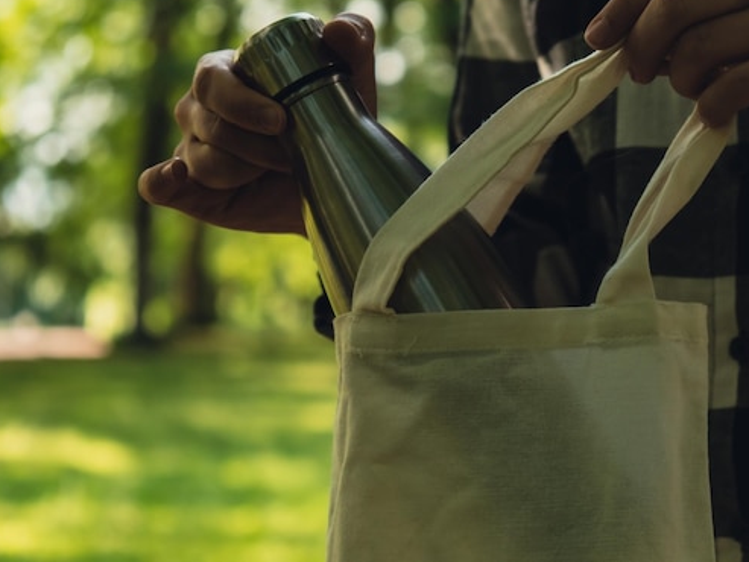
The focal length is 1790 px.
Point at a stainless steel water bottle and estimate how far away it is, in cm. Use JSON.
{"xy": [362, 178], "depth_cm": 82.6}
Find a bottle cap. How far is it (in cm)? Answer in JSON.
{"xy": [284, 53], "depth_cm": 84.8}
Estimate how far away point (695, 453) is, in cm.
72.8
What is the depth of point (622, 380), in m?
0.717
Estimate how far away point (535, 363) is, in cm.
72.1
